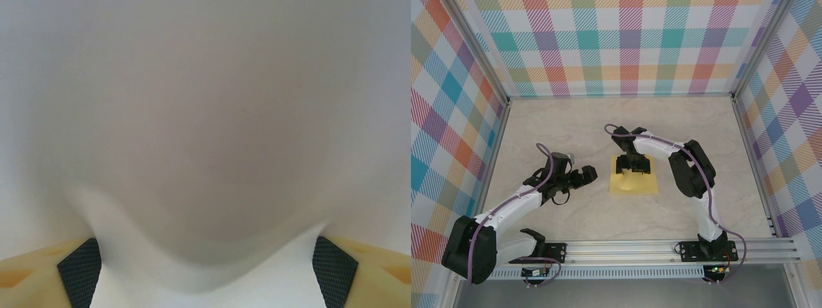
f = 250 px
Question: Can you tell how far the washed-out paper @ x=206, y=161 is from the camera? No need to be exact. Don't use digits.
Answer: Eight centimetres

Question: Please state the horizontal and vertical adjustment that aligns the gripper's axis with the washed-out paper @ x=206, y=161. No need to be exact. Don't use digits.
Answer: Left: zero centimetres, then up: four centimetres

